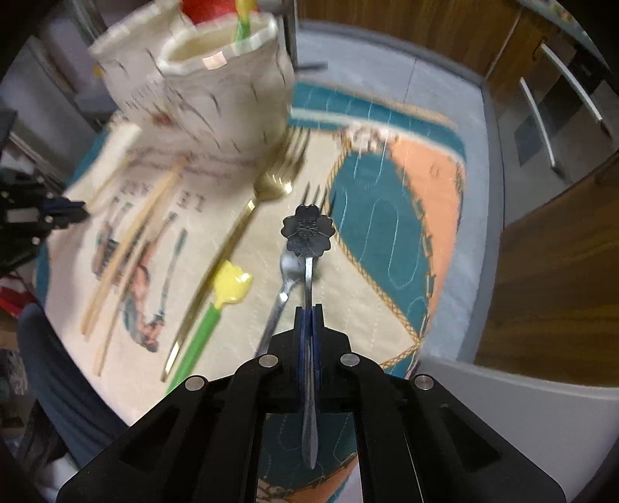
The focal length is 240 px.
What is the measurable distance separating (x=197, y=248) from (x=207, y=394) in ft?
0.388

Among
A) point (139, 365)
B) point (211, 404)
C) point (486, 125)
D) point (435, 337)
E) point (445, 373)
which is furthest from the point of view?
point (486, 125)

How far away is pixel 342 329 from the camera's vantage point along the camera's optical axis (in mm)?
143

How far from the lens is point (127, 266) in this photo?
6.07 inches

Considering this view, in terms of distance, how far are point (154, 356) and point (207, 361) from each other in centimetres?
4.8

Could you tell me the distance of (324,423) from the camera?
127mm

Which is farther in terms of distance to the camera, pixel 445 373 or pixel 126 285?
pixel 445 373

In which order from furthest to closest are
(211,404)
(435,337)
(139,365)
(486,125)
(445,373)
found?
(486,125)
(435,337)
(445,373)
(139,365)
(211,404)

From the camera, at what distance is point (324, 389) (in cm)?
6.9

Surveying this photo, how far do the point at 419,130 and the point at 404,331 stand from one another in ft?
0.565

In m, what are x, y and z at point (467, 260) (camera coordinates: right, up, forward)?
(0.517, -0.015, 0.661)

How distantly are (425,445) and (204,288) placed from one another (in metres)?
0.152

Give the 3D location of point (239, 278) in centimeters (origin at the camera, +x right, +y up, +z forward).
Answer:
(-4.6, -1.5, 15.0)

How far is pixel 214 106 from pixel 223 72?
0.022 metres

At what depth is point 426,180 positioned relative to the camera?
16.7 centimetres

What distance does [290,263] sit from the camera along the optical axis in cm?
15.4

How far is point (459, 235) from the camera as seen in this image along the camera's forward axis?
0.684 meters

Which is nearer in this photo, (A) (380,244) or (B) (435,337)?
(A) (380,244)

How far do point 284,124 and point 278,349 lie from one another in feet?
0.514

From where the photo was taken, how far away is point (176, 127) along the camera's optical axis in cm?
16.0

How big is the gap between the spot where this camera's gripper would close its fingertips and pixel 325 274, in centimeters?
3.5

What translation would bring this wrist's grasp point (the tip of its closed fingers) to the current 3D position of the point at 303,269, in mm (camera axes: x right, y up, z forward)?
(-5, 28, 24)

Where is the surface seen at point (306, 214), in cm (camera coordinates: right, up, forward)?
(-0.2, 2.1, 12.3)

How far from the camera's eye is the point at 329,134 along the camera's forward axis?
0.180 metres

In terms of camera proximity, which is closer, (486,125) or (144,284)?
(144,284)

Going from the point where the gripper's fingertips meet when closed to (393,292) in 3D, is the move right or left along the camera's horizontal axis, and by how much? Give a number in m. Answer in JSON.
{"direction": "right", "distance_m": 0.054}

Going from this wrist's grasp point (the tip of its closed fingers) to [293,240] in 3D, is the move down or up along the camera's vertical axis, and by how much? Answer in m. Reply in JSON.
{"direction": "up", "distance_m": 0.045}
